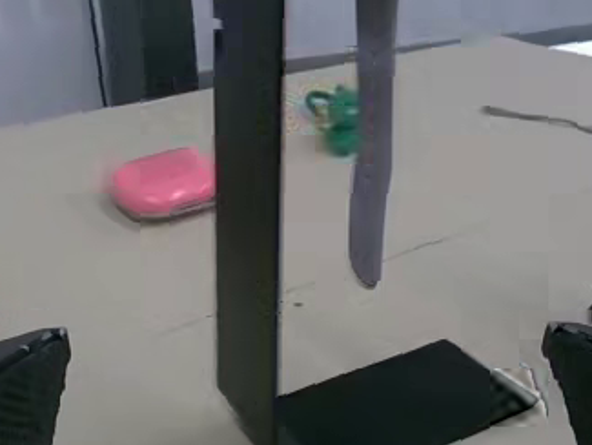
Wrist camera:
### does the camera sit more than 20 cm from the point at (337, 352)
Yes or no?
yes

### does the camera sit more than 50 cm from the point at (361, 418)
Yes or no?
no

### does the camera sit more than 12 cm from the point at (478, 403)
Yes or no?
yes

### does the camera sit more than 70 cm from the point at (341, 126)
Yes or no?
no

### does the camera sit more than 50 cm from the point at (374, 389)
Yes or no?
no

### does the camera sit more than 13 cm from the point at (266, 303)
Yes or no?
yes

